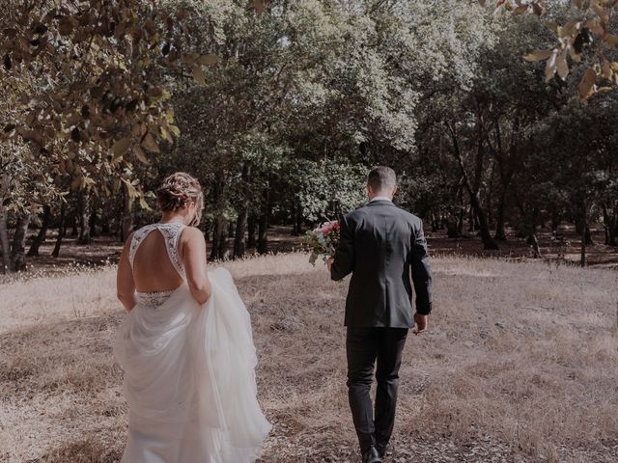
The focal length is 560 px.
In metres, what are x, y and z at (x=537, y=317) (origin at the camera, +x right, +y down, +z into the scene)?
(4.28, 1.62, 10.59)

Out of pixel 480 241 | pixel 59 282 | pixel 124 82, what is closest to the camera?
pixel 124 82

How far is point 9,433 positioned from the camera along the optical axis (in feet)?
18.1

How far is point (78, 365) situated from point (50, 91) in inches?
156

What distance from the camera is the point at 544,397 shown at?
6227mm

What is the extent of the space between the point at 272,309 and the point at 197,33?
7249 mm

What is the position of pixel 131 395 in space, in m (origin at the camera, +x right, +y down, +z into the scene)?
(-1.36, 1.26, 4.34)

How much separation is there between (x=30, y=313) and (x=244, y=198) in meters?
12.8

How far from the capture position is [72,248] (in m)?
41.7

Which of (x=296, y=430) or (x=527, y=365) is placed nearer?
(x=296, y=430)

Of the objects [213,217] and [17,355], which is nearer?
[17,355]

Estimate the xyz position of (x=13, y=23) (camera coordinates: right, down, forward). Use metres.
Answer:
(-2.50, -1.76, 4.77)

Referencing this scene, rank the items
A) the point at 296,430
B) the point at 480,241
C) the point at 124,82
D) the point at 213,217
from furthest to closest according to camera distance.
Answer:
the point at 480,241 → the point at 213,217 → the point at 296,430 → the point at 124,82

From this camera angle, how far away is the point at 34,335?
9.25 m

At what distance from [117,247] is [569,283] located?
3512 cm

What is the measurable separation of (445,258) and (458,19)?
1057 cm

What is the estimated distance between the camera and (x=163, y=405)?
423cm

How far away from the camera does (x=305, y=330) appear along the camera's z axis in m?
9.70

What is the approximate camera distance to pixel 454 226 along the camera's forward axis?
41562 mm

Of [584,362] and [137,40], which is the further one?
[584,362]

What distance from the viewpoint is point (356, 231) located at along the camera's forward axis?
4777 millimetres

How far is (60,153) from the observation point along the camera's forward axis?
4.49 metres

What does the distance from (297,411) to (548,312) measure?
7.09 metres
